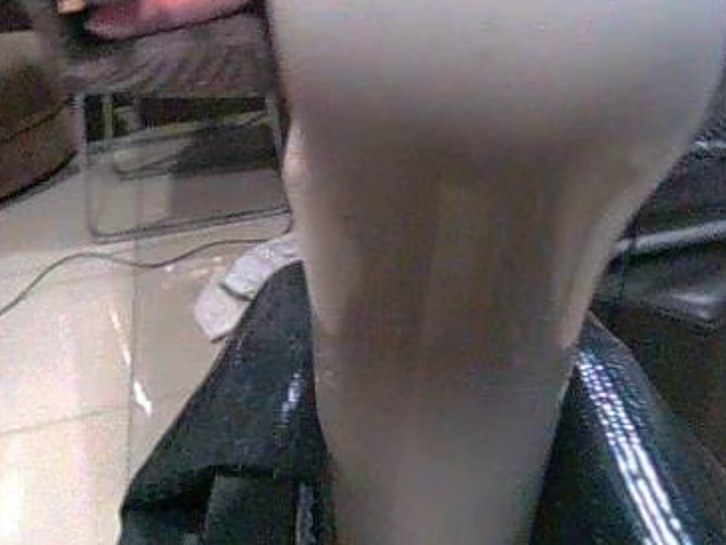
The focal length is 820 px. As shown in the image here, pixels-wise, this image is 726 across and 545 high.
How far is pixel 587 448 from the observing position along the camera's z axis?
0.063m

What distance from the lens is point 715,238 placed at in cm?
82.4

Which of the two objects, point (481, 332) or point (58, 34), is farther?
point (58, 34)

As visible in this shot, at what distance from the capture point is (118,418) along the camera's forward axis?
110.1 centimetres

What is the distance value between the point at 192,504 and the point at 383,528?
0.016 meters

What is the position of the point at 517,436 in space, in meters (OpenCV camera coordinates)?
(0.012, 0.012, 0.062)

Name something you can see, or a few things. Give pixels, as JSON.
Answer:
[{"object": "white handle", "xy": [499, 164]}]

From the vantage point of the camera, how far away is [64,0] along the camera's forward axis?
130.0cm

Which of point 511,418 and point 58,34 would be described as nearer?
point 511,418

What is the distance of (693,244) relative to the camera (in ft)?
2.707

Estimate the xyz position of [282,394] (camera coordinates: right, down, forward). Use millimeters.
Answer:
(-6, 10, 66)

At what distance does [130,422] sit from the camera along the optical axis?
1.095m

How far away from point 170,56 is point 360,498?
140.9 cm

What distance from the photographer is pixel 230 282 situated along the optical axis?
4.144 ft

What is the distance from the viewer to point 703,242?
2.709ft

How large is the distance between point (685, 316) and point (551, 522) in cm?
75.7
